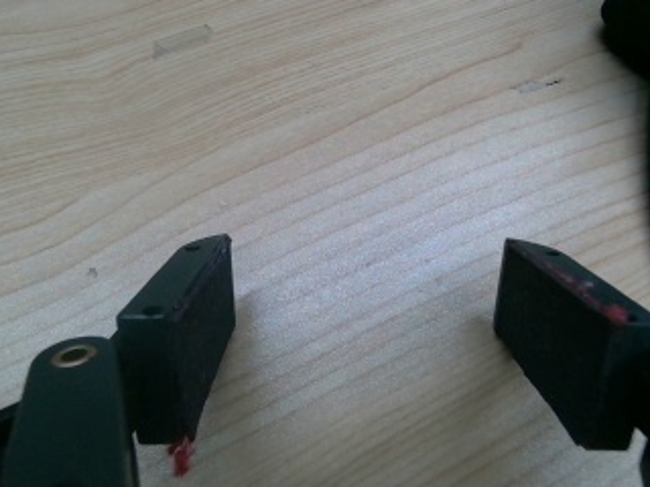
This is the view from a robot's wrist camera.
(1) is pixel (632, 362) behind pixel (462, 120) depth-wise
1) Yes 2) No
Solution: 2
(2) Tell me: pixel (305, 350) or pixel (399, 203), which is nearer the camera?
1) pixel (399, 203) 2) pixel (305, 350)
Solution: 2
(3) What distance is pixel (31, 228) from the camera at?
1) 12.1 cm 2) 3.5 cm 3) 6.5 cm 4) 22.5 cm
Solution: 1
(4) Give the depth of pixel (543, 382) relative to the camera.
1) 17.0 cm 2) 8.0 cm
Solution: 2
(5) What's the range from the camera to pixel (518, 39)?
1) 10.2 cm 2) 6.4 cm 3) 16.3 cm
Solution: 3
